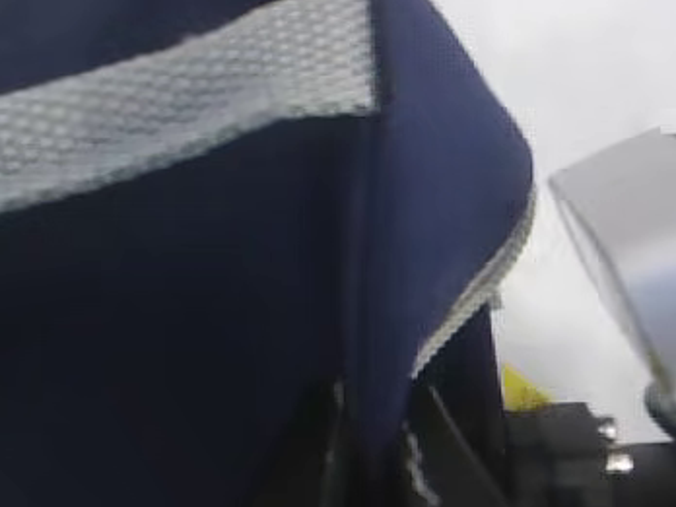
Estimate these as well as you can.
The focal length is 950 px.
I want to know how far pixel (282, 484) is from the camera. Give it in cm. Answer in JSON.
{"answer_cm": 9.2}

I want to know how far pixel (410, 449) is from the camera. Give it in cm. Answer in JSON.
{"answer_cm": 9.8}

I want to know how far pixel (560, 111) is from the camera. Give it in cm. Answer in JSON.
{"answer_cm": 50.6}

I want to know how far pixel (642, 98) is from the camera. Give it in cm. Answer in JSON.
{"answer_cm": 54.8}

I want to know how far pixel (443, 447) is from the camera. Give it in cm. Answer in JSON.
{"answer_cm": 9.9}

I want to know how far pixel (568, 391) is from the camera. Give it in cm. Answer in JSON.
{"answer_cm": 44.7}

